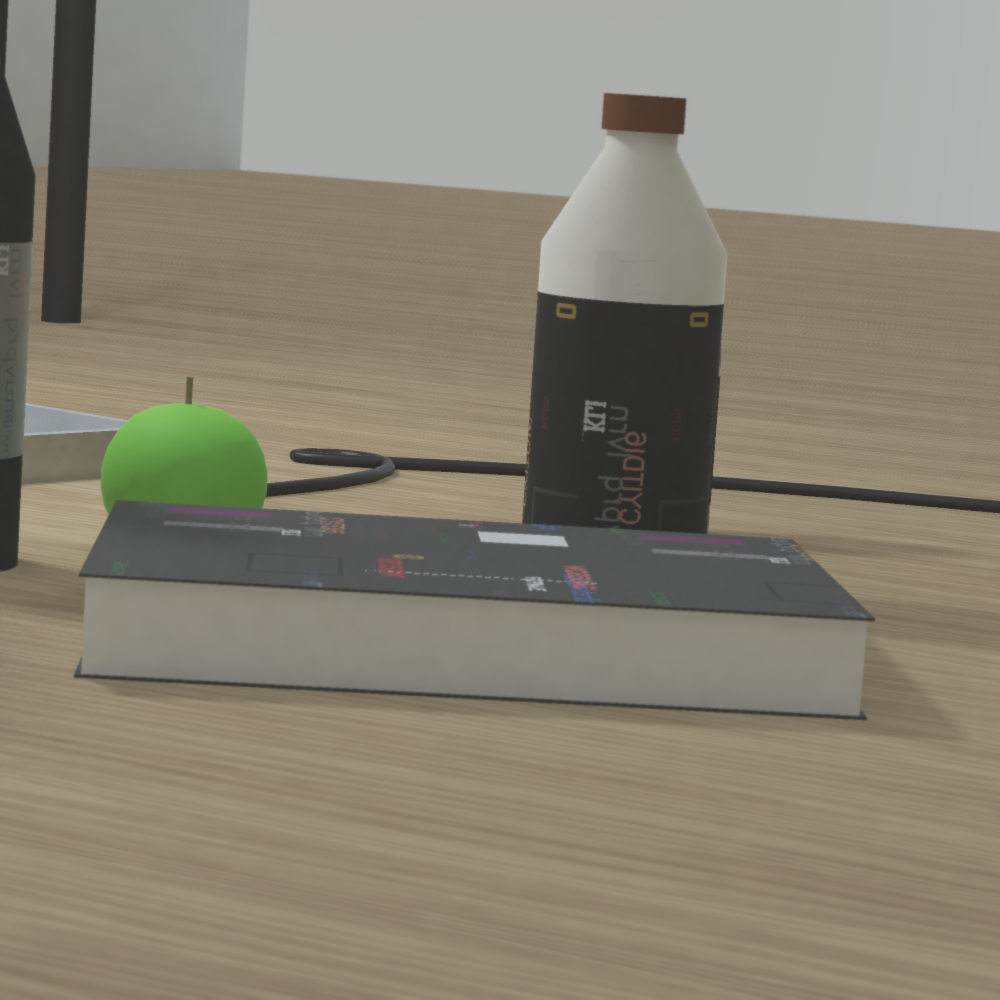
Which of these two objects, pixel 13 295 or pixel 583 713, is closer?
pixel 583 713

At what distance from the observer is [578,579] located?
36.36 inches

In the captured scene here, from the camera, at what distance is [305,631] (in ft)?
2.887

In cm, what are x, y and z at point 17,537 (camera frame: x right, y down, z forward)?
(-17.1, 1.3, 106.5)

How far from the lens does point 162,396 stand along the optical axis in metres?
1.675

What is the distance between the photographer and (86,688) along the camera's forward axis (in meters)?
0.863

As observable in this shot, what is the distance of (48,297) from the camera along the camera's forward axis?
6.956 feet

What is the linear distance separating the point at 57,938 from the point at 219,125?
5.696 metres

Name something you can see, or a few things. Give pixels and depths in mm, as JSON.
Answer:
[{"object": "bottle", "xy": [627, 337], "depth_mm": 1062}]

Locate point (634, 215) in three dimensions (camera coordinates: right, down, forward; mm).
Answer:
(48, -101, 1064)

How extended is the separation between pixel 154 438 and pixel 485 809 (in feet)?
1.223

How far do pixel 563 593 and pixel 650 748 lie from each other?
0.078 metres

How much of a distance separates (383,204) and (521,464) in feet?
11.397

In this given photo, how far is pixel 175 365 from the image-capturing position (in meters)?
1.863

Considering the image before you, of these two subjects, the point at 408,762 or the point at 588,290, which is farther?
the point at 588,290

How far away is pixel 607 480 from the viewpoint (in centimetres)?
106.9

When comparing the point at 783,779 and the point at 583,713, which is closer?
the point at 783,779

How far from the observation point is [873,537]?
1292mm
